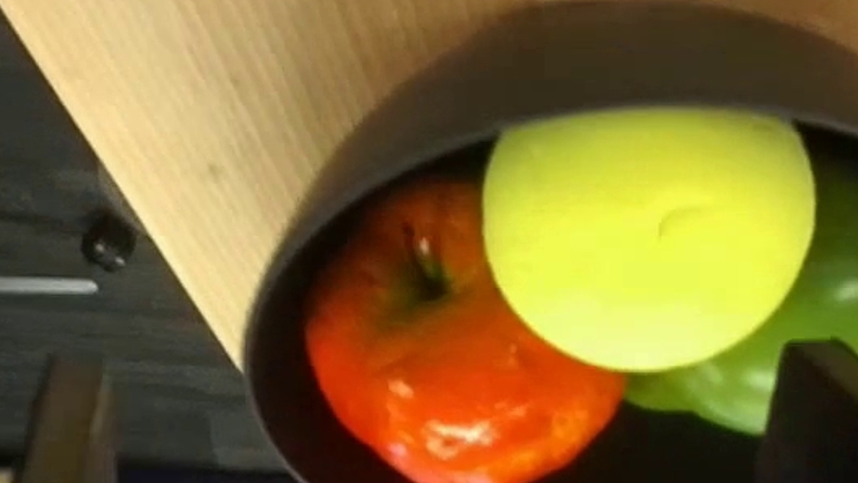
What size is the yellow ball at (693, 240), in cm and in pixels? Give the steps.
True size ~ 6.0 cm
Edges: (485, 240), (810, 240)
Apparent size = 810 - 485 = 325 px
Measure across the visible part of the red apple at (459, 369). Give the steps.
True size ~ 7.2 cm
Edges: (355, 232), (540, 476)
Apparent size = sqrt((540 - 355)**2 + (476 - 232)**2) = 306 px
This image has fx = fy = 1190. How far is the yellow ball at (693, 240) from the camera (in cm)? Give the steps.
Distance = focal length * true size / apparent size = 1190 * 6.0 / 325 = 22.0 cm
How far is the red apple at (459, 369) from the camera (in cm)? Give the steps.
Distance = focal length * true size / apparent size = 1190 * 7.2 / 306 = 28.0 cm
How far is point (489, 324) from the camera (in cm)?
26.1
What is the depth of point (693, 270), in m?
0.220
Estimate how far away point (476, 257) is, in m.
0.264
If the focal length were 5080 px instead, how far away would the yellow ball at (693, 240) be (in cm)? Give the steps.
Distance = focal length * true size / apparent size = 5080 * 6.0 / 325 = 93.8 cm
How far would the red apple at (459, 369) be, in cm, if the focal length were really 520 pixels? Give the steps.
Distance = focal length * true size / apparent size = 520 * 7.2 / 306 = 12.2 cm
